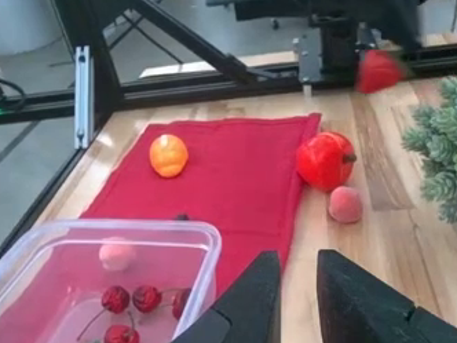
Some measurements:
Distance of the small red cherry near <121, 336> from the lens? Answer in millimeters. 324 mm
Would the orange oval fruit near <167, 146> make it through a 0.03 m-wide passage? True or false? False
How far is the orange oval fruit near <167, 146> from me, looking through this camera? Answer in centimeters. 51.9 cm
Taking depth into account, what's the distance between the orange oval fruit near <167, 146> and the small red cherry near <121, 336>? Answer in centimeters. 25.0 cm
